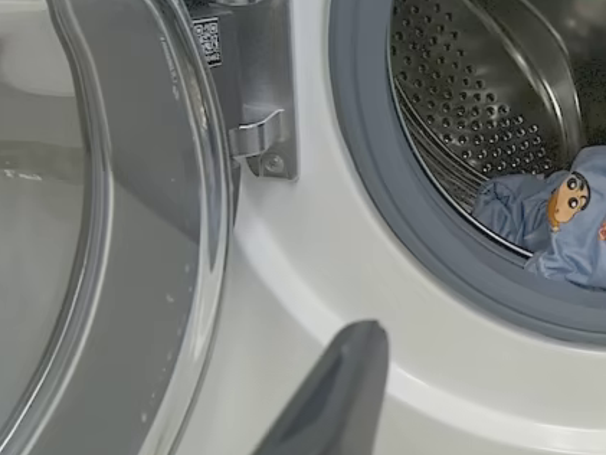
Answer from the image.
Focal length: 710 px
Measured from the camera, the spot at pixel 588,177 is 48.8 cm away.
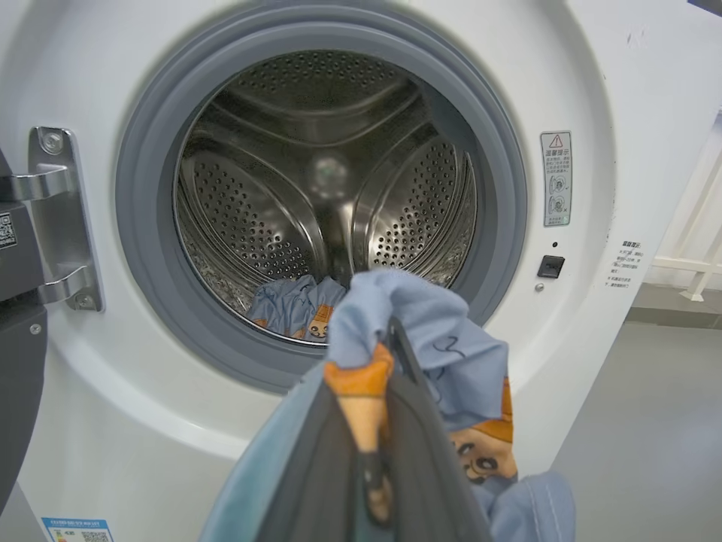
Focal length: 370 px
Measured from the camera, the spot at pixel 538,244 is 33.1 cm away.
